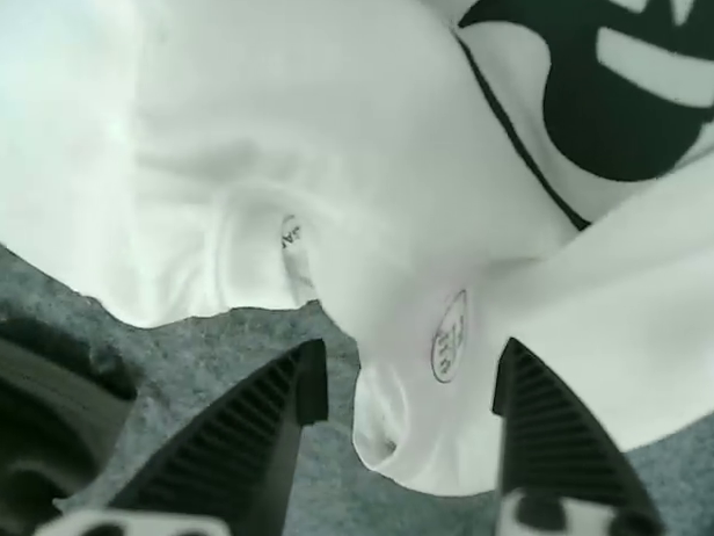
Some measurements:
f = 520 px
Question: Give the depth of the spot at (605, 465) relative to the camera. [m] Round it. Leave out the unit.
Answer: 0.08

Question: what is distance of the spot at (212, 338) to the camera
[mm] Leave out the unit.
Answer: 171

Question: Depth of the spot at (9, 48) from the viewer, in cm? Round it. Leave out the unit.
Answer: 13

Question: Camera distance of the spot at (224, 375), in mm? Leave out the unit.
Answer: 177

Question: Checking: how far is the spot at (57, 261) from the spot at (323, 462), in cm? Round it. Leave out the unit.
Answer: 11

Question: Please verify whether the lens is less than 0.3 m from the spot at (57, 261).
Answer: Yes

